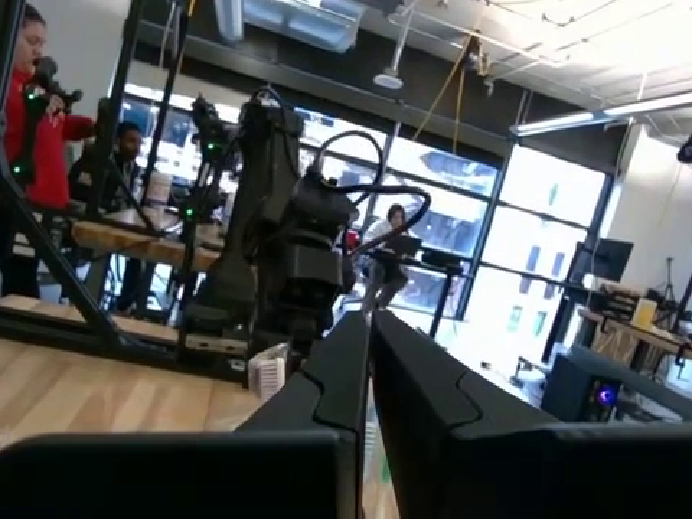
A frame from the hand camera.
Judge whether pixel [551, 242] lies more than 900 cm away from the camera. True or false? false
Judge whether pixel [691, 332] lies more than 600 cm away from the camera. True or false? false
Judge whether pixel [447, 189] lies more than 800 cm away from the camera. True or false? false
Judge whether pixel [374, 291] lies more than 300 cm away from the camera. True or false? true
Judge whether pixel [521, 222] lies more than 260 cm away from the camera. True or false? true
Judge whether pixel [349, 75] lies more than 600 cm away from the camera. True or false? false
